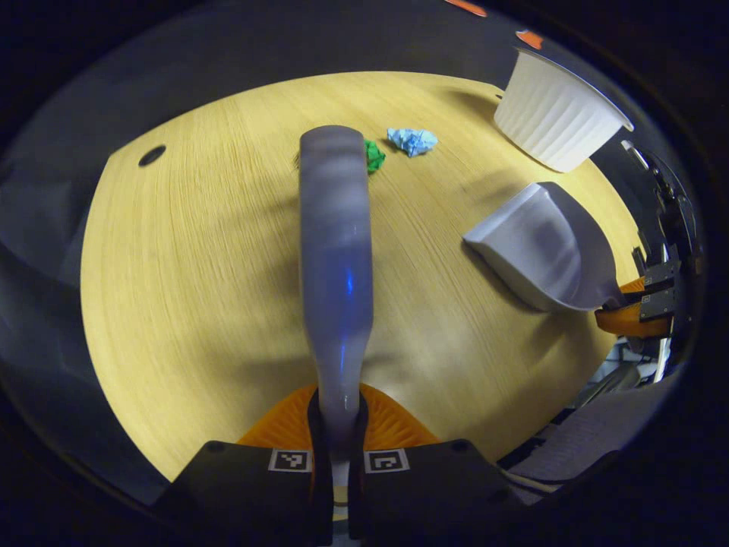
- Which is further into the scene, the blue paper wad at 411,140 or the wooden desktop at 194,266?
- The blue paper wad
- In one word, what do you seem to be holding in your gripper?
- Brush
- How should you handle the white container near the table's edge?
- Gently, without knocking it off.
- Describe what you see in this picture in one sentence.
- A gripper holds a grey, long-handled tool like a brush over a wooden table with crumpled green and blue paper, a white ribbed bin, and a grey dustpan held by a second gripper.
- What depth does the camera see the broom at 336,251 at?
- 0.104 m
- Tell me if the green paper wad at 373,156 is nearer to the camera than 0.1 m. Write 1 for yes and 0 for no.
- 0
